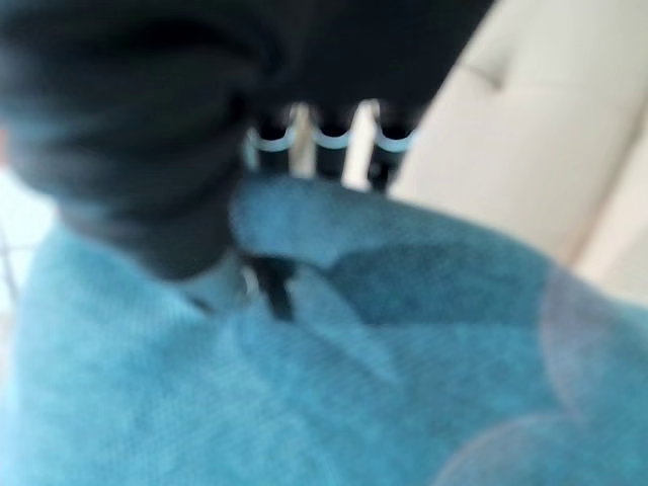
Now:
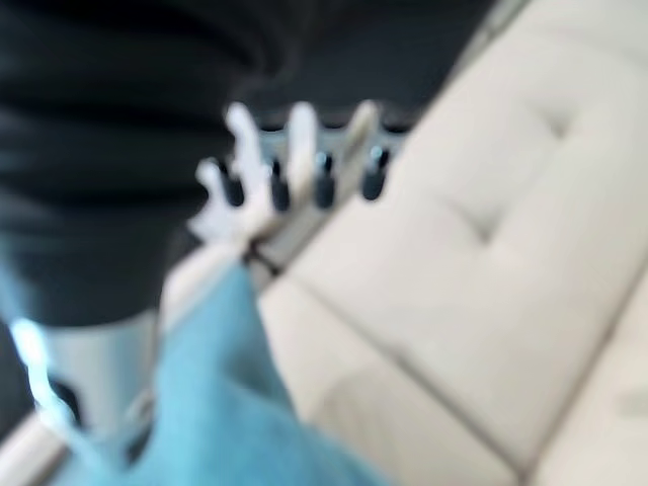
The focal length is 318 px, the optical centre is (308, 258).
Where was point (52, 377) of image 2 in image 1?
moved
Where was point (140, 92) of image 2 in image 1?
on the gripper
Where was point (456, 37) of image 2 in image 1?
on the gripper
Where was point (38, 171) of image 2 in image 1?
on the gripper
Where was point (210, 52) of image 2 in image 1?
on the gripper
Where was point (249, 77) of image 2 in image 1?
on the gripper
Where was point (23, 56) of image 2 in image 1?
on the gripper
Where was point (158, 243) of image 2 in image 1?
on the gripper
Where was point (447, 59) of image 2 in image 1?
on the gripper
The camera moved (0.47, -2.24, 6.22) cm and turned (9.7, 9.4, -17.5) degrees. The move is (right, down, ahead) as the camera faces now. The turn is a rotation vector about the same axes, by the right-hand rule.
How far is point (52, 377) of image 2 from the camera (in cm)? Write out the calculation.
Same point in image 1: it moved, so can't triangulate
Depth by eye: about 7.1 cm
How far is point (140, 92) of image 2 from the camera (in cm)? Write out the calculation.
Same point in image 1: it moves with the camera, so can't triangulate
Depth by eye: about 4.5 cm
